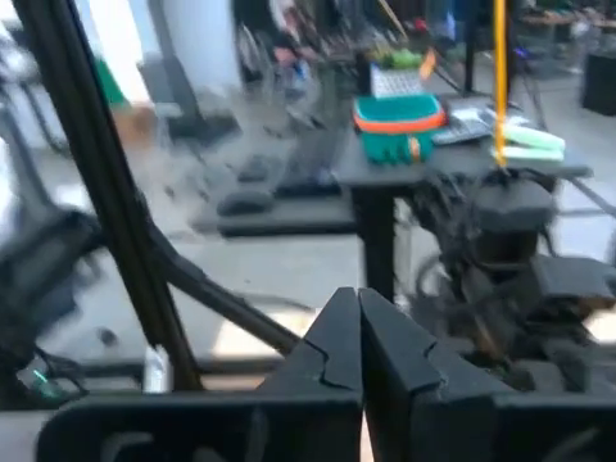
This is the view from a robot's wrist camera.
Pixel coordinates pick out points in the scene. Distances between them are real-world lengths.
Going straight from the spot at pixel (x=176, y=442) to the spot at pixel (x=248, y=19) covers 478.7 centimetres.
Depth-wise, the spot at pixel (x=571, y=109) exceeds the spot at pixel (x=176, y=442) by 444.5 centimetres.
Measured from the camera, the closer of the spot at pixel (x=28, y=277) and the spot at pixel (x=248, y=19) is the spot at pixel (x=28, y=277).
The depth at the spot at pixel (x=415, y=424) is 6.5 centimetres.
The image puts the spot at pixel (x=249, y=176) at a depth of 103.4 centimetres.
Looking through the camera, the spot at pixel (x=150, y=19) is about 437.3 centimetres away.
